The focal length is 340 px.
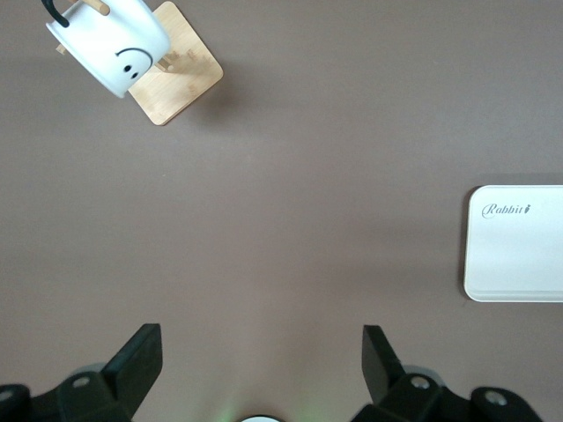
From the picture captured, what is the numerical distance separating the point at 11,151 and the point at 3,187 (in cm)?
7.1

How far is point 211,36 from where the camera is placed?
614 millimetres

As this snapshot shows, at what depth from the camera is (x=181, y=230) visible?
65.7 cm

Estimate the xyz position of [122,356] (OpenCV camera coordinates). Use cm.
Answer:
(-5.7, 5.2, 12.0)

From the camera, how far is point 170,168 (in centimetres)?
64.4

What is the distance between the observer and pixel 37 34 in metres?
0.627

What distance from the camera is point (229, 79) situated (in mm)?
622

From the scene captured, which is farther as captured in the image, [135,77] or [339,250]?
[339,250]

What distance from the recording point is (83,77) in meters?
0.632

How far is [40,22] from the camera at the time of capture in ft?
2.048

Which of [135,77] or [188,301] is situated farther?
[188,301]

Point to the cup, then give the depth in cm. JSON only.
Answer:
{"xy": [109, 43], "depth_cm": 33.7}

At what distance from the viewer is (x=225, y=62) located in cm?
61.8

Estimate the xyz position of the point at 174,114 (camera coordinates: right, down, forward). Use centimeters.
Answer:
(-19.5, -17.6, 62.6)

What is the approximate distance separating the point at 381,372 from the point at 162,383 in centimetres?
70.7

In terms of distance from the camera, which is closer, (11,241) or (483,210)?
(483,210)

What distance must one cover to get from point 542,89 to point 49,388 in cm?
111.7

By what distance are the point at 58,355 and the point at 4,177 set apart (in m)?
0.372
